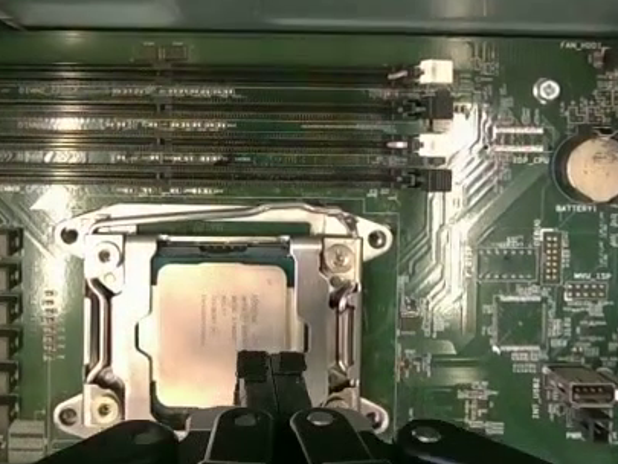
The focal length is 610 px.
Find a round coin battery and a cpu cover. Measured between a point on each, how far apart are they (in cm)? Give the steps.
Round coin battery: at (594, 167), depth ~ 18.0 cm
Cpu cover: at (138, 289), depth ~ 17.9 cm
Gap across the image ~ 14.1 cm
Depth gap = 18.0 - 17.9 = 0.1 cm
Straight-line distance = sqrt(gap across the image**2 + depth gap**2) = sqrt(14.1**2 + 0.1**2) = 14.1 cm
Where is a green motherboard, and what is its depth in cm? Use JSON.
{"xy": [510, 278], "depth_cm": 18.6}
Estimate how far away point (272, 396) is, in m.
0.13
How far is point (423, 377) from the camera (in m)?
0.19
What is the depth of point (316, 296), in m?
0.18
